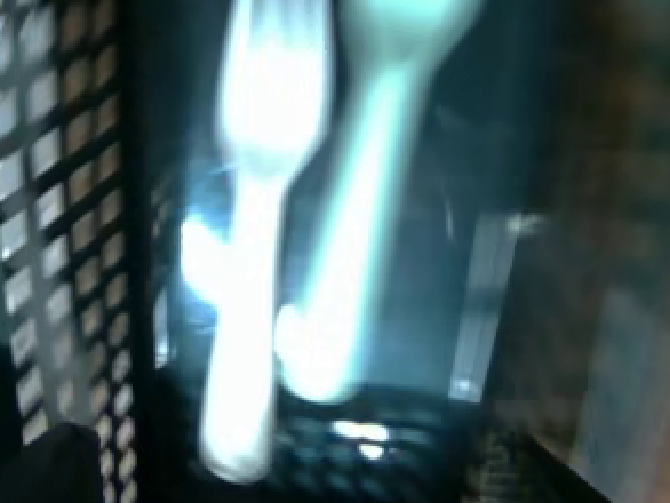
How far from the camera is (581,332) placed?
0.719 ft

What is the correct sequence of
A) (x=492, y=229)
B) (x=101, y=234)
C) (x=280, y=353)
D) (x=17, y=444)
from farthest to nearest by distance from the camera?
(x=280, y=353), (x=492, y=229), (x=101, y=234), (x=17, y=444)

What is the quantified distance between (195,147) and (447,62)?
0.069 meters

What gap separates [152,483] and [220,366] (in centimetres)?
5.2

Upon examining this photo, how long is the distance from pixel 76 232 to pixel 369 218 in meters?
0.074

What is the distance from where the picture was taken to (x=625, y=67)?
186 millimetres

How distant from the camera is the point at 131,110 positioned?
18.8 cm

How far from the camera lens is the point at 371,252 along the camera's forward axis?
0.655 ft

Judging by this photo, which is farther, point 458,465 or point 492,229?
point 458,465

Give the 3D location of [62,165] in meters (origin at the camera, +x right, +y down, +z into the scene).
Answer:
(-0.058, -0.018, 0.154)

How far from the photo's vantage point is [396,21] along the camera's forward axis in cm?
17.4

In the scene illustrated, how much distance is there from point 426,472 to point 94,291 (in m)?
0.119

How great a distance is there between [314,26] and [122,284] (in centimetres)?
8.4

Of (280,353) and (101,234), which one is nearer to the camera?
(101,234)

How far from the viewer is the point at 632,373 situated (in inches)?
8.80

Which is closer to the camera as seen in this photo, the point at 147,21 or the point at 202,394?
the point at 147,21

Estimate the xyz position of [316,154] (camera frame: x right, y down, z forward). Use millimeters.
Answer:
(-5, -26, 196)

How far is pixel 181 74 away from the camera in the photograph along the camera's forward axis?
18.9cm

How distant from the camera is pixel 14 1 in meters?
0.126

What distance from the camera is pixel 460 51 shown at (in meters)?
0.179

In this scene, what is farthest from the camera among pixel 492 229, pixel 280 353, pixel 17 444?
pixel 280 353

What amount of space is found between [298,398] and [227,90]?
9.7 centimetres

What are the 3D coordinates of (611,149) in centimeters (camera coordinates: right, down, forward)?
(7.1, -2.6, 19.5)
